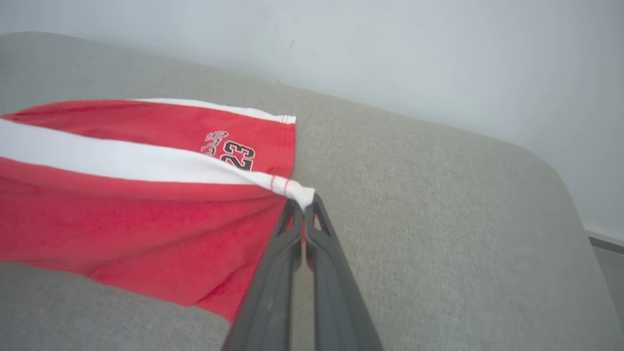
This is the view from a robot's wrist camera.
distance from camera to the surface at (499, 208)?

approx. 0.274 m

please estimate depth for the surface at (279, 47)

approx. 0.465 m

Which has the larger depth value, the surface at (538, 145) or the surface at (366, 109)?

the surface at (538, 145)

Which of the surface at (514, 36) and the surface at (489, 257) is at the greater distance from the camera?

the surface at (514, 36)

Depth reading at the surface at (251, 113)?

approx. 0.309 m

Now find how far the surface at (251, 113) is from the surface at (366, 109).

approx. 0.169 m

